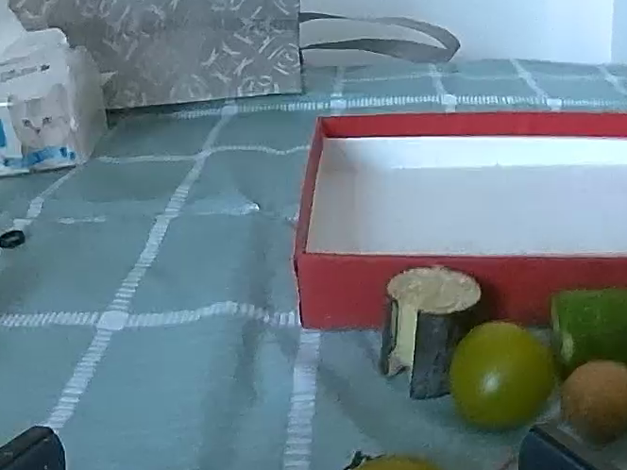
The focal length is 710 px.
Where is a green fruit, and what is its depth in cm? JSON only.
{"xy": [501, 375], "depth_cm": 21.4}
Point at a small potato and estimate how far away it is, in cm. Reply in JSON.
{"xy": [601, 392], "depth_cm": 20.9}
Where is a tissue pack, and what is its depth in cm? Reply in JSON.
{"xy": [25, 114], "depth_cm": 46.3}
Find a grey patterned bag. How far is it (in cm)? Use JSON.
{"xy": [171, 29], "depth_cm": 57.3}
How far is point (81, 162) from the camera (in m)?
0.49
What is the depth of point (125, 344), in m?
0.29
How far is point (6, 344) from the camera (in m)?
0.29
